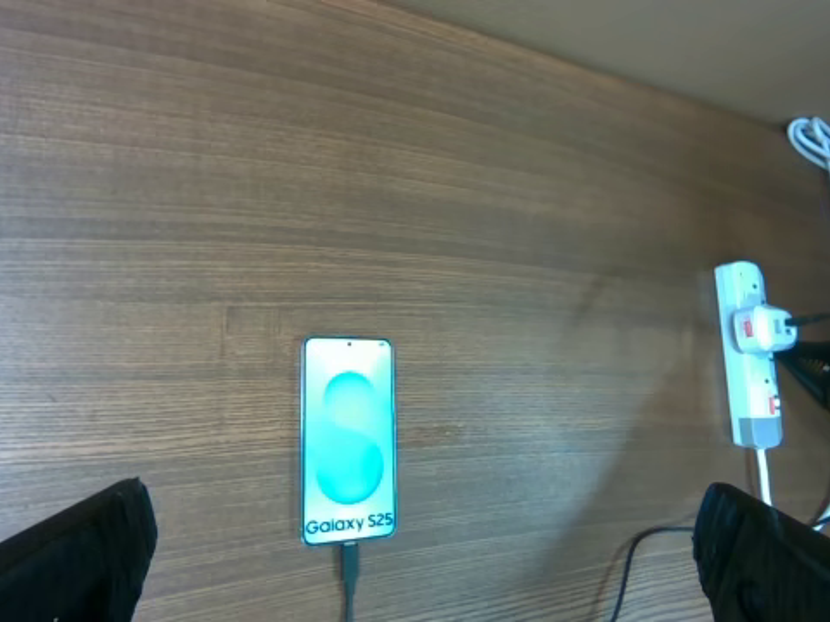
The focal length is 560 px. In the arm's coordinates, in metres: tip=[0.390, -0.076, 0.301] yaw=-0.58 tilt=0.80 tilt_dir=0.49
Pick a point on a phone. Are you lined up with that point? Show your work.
Phone: pixel (350, 434)
Going straight down, the gripper lands at: (222, 456)
Error right in the picture ≈ 0.086 m
Error up in the picture ≈ 0.016 m
Picture right, in the arm's axes = (cos(yaw), sin(yaw)) = (cos(-0.58), sin(-0.58)) = (0.836, -0.548)
Picture up, in the arm's axes = (-sin(yaw), cos(yaw)) = (0.548, 0.836)
Move = error right * picture right + error up * picture up = 0.086 * (0.836, -0.548) + 0.016 * (0.548, 0.836) = (0.081, -0.034) m
New position = tip + move = (0.390, -0.076) + (0.081, -0.034) = (0.471, -0.110) m
Distance to move = sqrt(0.081^2 + (-0.034)^2) = 0.088 m
Lined up (within 0.02 m)? 0.088 >= 0.02, so no
